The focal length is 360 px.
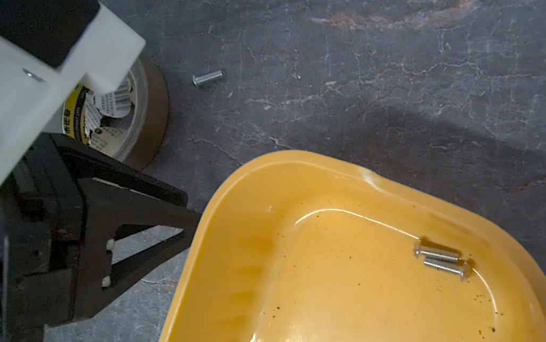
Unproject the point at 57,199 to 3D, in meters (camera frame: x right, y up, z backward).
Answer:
(-0.087, -0.013, -0.170)

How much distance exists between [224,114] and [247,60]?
3.9cm

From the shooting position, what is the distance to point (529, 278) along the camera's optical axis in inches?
4.32

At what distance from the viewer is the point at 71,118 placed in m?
0.336

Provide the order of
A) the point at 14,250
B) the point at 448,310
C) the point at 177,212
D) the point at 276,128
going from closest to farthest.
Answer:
the point at 14,250
the point at 448,310
the point at 177,212
the point at 276,128

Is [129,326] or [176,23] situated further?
[176,23]

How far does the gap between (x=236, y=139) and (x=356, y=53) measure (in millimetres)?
99

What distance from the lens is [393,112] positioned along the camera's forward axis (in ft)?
0.695

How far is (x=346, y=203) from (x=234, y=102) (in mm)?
112

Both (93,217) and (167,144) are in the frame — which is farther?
(167,144)

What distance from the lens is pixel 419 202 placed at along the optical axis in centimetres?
13.8

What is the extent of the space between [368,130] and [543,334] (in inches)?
5.49

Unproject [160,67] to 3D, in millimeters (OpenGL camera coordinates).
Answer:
(-84, 74, -317)

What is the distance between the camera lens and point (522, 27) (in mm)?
183

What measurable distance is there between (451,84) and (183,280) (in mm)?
175

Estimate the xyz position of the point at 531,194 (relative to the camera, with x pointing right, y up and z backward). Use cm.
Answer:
(13.5, -1.0, -16.6)

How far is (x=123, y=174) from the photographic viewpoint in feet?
0.749

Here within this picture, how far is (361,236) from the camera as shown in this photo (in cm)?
20.4

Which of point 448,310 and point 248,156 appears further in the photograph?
point 248,156

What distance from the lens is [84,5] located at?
16.2cm

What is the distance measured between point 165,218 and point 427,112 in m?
0.160

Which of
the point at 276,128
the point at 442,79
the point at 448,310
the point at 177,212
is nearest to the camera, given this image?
the point at 448,310

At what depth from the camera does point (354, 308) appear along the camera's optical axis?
0.198 m
